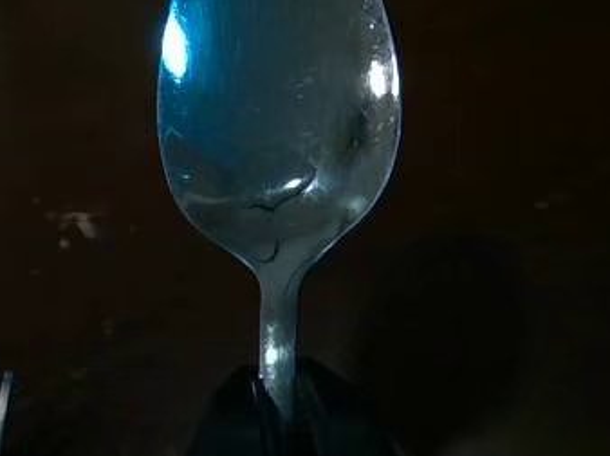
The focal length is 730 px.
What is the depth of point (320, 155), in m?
0.12
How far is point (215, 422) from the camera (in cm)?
9.1
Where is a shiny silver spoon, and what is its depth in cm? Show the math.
Pixel: (280, 110)
Edge pixels: (161, 149), (396, 149)
Span in pixels = 396 - 161 = 235 px
Physical span ~ 4.0 cm
Depth = focal length * physical span / span in pixels = 730 * 4.0 / 235 = 12.4 cm
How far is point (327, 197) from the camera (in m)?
0.12
